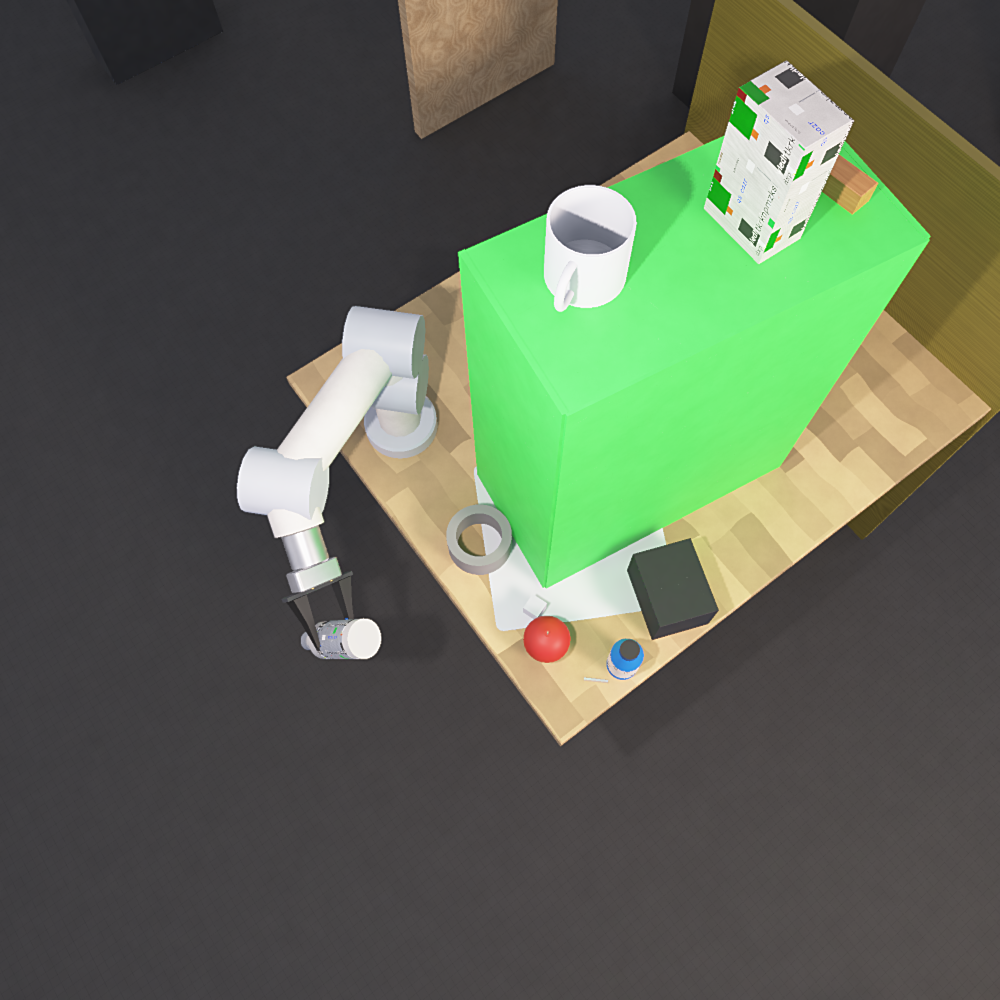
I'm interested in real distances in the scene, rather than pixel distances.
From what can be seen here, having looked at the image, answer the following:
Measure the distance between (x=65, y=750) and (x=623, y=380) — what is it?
1.716 metres

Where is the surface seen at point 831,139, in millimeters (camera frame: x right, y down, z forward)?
(316, -344, 853)

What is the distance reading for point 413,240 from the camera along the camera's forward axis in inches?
101.64

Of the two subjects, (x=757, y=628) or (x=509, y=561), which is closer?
(x=509, y=561)

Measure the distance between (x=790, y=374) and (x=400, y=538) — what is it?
1.261 meters

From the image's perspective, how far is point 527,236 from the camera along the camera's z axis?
101.4cm

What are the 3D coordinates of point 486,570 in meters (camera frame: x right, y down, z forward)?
(-0.022, 0.116, 1.477)

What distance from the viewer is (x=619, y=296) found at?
98.1 cm

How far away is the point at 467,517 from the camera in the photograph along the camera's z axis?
58.60 inches

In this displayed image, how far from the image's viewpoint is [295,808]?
6.515ft

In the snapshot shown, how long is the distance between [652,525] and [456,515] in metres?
0.324

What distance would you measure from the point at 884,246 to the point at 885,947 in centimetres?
153.8

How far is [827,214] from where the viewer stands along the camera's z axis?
3.349ft

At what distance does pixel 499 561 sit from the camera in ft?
4.812

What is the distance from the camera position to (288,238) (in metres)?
2.589

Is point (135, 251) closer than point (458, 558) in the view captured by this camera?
No

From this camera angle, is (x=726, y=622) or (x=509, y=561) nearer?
(x=509, y=561)
